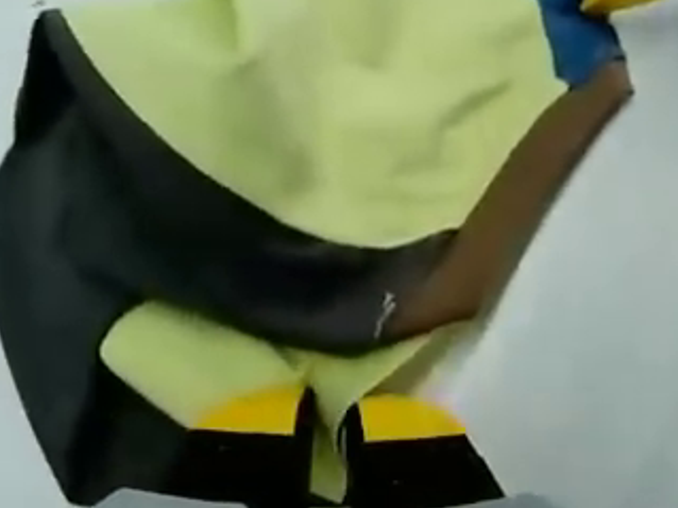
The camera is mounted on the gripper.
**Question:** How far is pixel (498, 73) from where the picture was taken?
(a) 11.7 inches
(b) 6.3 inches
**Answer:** (b)

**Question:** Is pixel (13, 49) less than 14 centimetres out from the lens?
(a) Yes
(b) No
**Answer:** (b)

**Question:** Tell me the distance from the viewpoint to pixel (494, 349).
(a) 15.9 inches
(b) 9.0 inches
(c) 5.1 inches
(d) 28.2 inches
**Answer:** (c)

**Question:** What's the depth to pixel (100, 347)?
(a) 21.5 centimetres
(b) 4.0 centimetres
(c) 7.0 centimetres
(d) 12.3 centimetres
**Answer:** (d)

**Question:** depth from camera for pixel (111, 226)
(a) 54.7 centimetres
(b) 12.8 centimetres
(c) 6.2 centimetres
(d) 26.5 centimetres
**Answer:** (b)

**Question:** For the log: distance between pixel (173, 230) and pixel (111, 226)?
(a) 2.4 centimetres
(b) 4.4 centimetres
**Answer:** (a)

